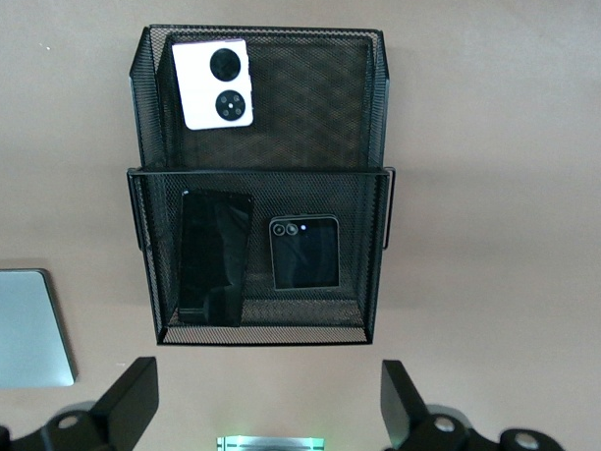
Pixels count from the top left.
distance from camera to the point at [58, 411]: 648 millimeters
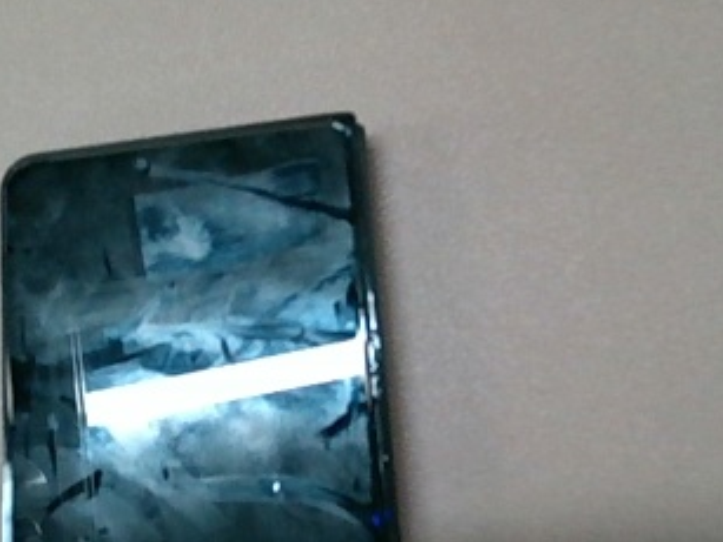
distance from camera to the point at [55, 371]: 164 millimeters
